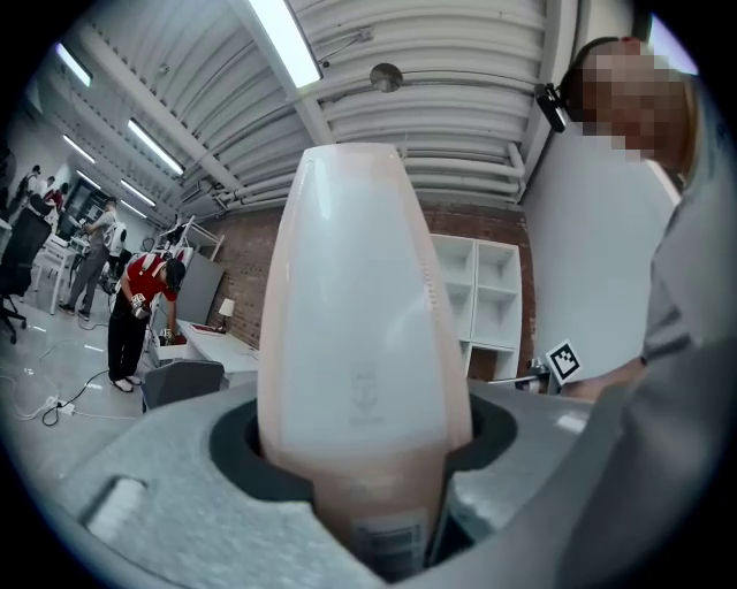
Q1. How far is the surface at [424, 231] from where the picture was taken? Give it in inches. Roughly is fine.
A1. 3 in

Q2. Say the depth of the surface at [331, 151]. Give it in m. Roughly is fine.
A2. 0.10 m

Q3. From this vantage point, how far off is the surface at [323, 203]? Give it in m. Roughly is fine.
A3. 0.08 m

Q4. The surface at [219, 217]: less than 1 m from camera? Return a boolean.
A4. false

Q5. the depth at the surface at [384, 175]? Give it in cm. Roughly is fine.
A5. 9 cm

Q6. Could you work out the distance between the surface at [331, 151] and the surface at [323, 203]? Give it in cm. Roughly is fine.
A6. 5 cm

